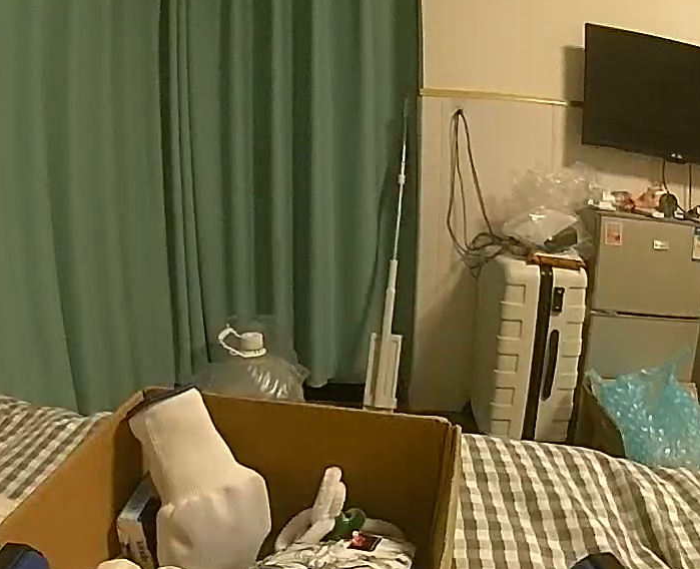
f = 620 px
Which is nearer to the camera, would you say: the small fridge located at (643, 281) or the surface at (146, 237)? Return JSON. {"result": "small fridge located at (643, 281)"}
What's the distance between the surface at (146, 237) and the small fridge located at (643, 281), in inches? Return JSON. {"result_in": 63}
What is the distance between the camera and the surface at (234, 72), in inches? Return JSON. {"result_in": 83}
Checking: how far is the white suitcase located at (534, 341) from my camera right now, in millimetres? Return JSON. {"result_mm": 1748}
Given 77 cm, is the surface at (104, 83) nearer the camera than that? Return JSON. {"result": false}
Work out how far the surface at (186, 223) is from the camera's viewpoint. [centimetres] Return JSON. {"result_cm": 217}
